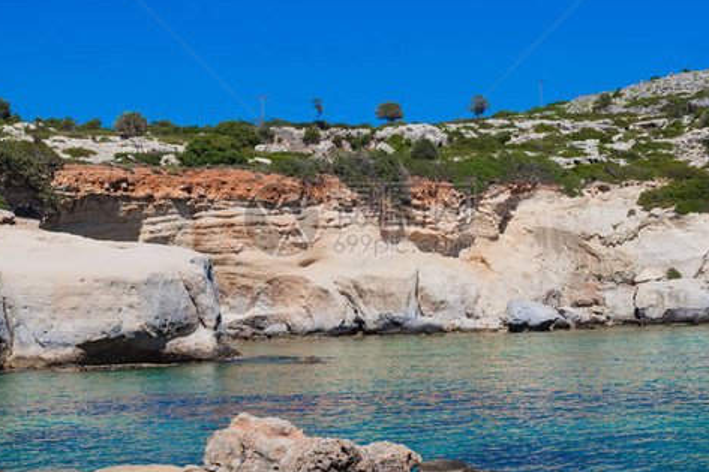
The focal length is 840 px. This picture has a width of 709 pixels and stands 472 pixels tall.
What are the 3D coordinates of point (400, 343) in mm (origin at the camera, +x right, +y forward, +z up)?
(1979, 35732, -4579)

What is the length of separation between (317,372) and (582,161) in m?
39.0

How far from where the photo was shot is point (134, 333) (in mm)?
28675

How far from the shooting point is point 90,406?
19.7 metres

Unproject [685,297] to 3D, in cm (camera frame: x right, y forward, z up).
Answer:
(1734, 4389, -321)

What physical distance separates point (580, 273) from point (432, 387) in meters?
28.0

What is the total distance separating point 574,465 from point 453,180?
3591cm

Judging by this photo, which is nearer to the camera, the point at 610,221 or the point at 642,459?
the point at 642,459

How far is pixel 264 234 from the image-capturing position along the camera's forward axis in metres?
42.4

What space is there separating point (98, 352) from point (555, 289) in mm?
26203

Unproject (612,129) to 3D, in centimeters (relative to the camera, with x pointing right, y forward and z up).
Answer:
(2402, 7787, 992)

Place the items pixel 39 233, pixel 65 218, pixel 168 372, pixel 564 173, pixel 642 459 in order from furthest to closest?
pixel 564 173
pixel 65 218
pixel 39 233
pixel 168 372
pixel 642 459

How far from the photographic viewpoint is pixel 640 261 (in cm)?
4712

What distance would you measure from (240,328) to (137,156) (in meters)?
16.4

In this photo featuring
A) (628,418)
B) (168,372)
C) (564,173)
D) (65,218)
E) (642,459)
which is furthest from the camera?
(564,173)

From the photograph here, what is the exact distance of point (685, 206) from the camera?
156 ft

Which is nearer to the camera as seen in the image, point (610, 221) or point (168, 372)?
point (168, 372)

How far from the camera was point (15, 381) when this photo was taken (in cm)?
2463

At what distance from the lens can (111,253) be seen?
3024cm

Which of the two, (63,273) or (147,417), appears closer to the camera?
(147,417)

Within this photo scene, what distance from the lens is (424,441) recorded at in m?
15.1

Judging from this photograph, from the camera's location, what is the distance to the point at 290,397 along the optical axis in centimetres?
2024

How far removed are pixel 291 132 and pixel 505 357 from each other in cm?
5046
